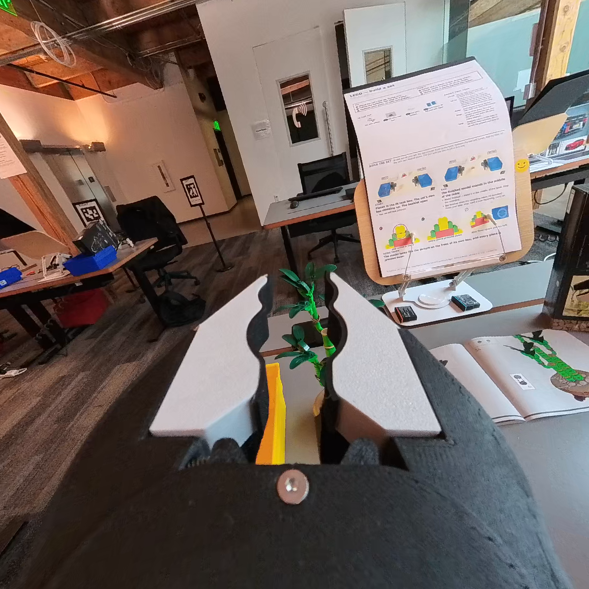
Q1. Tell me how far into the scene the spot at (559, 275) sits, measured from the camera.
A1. About 48cm.

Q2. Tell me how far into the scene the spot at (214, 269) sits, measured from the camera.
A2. About 354cm.

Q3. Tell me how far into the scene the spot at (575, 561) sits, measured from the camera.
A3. About 26cm.

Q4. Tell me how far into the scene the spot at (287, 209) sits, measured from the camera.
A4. About 200cm.

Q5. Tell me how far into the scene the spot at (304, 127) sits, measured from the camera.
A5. About 410cm.

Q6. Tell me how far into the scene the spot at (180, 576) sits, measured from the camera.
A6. About 4cm.

